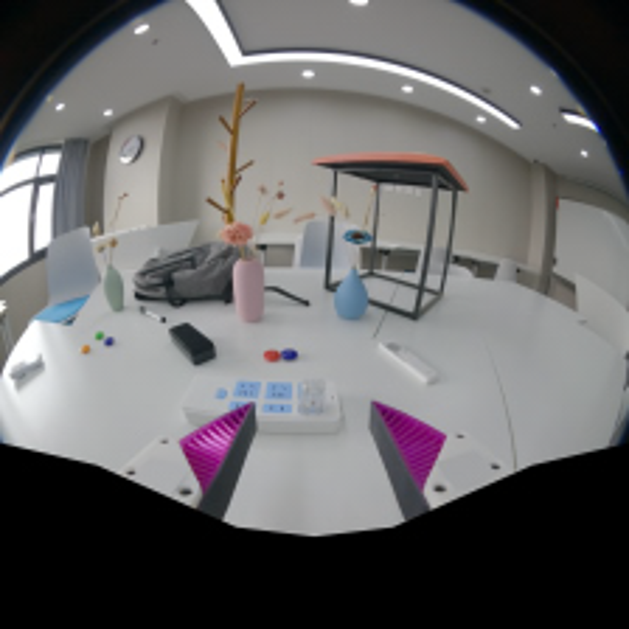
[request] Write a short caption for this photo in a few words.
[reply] Vases and a power strip on a white table
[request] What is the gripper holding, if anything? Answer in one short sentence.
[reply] The gripper is open and isn't holding anything.
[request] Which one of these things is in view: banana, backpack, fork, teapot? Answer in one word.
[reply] Backpack
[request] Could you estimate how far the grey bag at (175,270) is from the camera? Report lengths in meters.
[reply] 0.682 meters.
